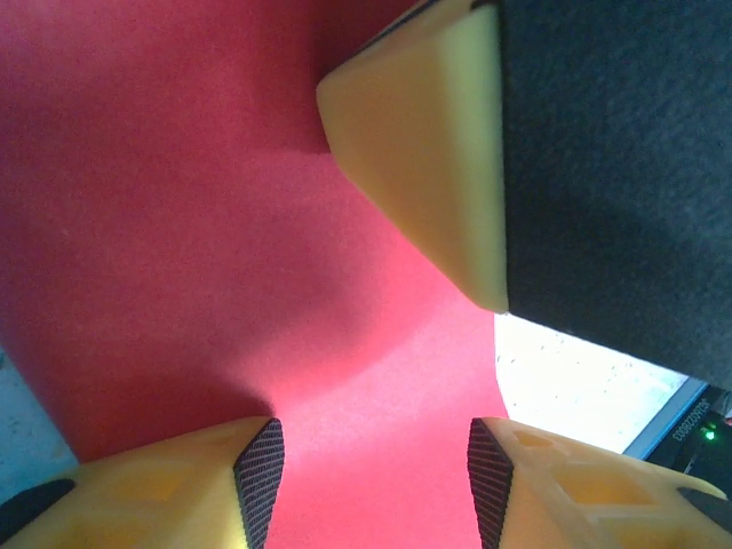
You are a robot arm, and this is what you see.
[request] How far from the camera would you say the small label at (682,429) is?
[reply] about 330 mm
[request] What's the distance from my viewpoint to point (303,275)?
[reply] about 83 mm
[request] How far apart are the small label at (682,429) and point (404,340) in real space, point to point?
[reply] about 334 mm
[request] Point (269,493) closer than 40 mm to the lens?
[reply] nope
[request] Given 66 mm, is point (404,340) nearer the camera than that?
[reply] nope
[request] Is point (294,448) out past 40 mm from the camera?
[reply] yep
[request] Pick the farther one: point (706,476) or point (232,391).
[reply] point (706,476)
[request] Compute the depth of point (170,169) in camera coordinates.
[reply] about 63 mm
